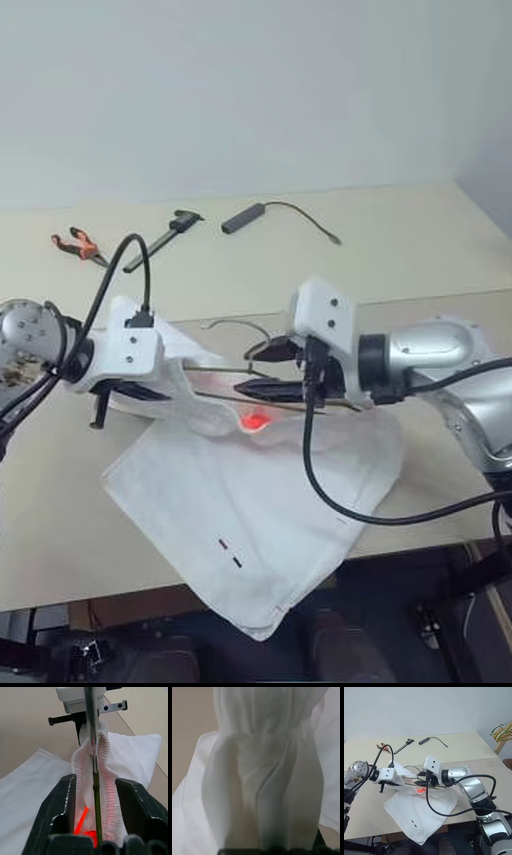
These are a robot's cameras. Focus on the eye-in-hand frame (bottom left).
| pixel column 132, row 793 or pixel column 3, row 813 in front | pixel column 132, row 793 |
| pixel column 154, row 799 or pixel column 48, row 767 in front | pixel column 154, row 799 |
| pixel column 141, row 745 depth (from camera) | 32 cm |
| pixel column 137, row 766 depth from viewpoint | 28 cm |
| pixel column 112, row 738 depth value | 33 cm |
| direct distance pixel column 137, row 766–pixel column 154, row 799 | 23 cm |
